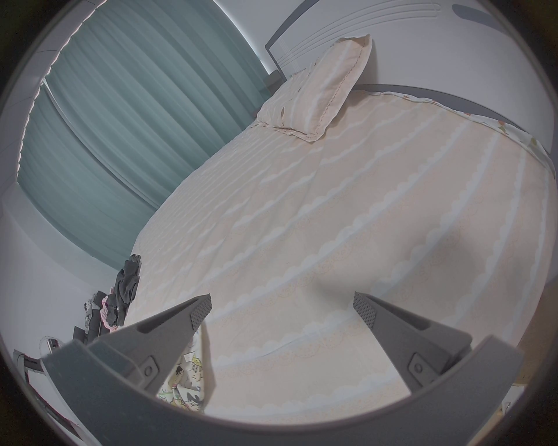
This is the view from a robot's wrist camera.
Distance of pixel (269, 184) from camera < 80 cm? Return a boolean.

True

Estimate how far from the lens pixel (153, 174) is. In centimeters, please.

About 119.8 cm.

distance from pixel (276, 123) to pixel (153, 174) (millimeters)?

It's about 1413 mm.

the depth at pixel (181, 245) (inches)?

The camera is 16.7 in from pixel (181, 245).

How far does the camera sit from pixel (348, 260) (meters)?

Depth: 0.166 m.

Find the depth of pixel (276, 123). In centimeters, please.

Roughly 53.4 cm.

